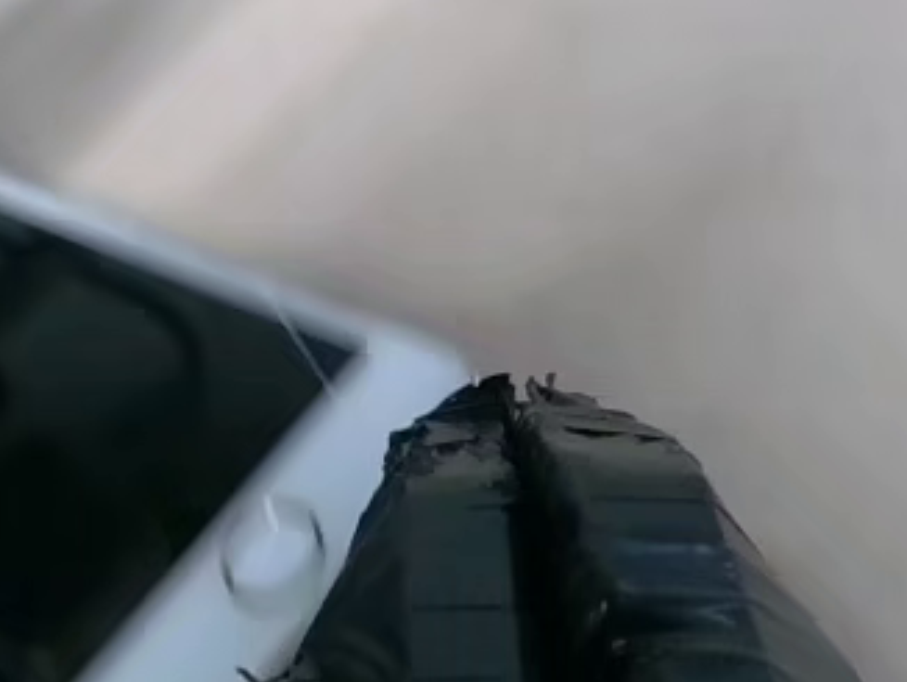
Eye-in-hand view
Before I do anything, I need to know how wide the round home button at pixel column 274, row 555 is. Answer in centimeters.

1.0 centimeters.

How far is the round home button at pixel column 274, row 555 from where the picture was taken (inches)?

4.2 inches.

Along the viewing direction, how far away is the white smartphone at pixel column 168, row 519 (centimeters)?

11.2 centimeters.

